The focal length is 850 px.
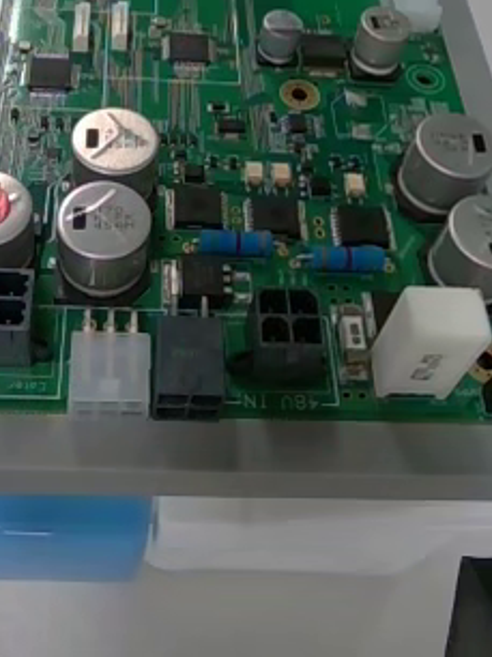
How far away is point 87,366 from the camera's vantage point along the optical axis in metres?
0.148

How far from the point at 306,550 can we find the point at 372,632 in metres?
0.049

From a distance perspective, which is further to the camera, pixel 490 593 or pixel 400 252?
pixel 400 252

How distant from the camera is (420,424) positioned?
163mm

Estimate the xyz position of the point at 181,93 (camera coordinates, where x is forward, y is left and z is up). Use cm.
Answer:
(19.5, 1.5, 5.6)

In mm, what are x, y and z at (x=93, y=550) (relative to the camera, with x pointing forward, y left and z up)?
(200, 35, -51)

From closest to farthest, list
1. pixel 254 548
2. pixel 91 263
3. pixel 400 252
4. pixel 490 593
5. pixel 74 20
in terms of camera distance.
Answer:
pixel 490 593 → pixel 91 263 → pixel 400 252 → pixel 74 20 → pixel 254 548

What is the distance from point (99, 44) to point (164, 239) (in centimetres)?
6.0

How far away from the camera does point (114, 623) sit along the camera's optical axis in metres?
0.287

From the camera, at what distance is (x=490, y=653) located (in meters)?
0.111

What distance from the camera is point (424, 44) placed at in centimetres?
21.4

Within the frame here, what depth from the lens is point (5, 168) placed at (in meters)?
0.177

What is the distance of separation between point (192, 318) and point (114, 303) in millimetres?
20

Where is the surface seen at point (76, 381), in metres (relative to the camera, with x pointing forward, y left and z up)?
(0.147, 0.029, -0.009)

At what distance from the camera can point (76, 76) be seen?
19.3cm

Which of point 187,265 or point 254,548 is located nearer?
point 187,265

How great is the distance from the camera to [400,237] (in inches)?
7.20

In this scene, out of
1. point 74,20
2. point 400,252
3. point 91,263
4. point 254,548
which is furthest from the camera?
point 254,548

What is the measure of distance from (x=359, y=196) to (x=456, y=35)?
64 mm

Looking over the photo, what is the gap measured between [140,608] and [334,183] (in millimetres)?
170

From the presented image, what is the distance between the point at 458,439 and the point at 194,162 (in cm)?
7.9

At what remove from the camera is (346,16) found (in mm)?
216

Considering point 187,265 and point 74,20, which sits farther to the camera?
point 74,20
